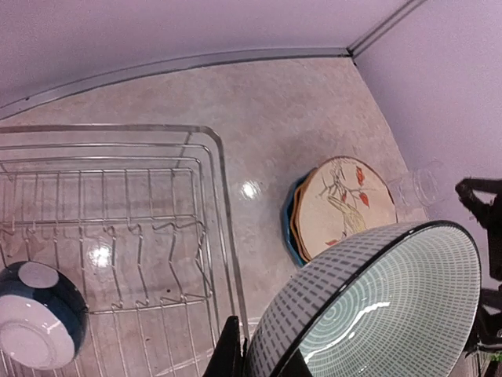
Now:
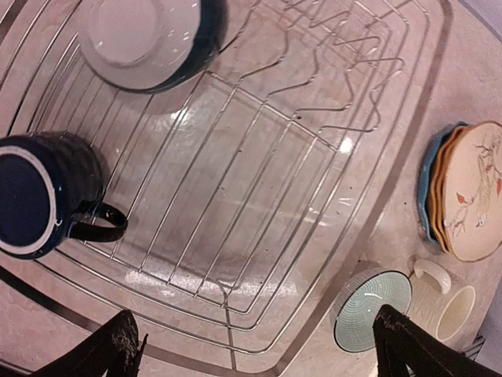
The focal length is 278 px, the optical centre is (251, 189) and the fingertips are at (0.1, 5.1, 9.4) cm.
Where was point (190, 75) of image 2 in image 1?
[82, 343]
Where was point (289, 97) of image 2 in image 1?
[153, 282]
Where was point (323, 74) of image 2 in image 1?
[164, 246]
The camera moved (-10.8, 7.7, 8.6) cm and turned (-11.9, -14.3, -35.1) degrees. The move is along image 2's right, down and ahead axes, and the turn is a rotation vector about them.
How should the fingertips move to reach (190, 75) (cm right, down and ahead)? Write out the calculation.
Same point in image 1: (82, 343)
Lens distortion: too large to triangulate
Depth by eye ~ 17.8 cm
Right of the camera ~ -4.3 cm
Down from the camera ~ -7.8 cm
Offset = (right, down, depth) - fingertips = (-4.3, -7.8, 17.8) - (0.1, 5.1, 9.4) = (-4.4, -12.9, 8.4) cm
Would closing now pinch that exact spot? no
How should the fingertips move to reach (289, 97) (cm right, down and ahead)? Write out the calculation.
Same point in image 1: (153, 282)
Lens distortion: too large to triangulate
Depth by eye ~ 27.4 cm
Right of the camera ~ 3.9 cm
Down from the camera ~ -9.4 cm
Offset = (right, down, depth) - fingertips = (3.9, -9.4, 27.4) - (0.1, 5.1, 9.4) = (3.8, -14.5, 18.0) cm
Would closing now pinch that exact spot? no
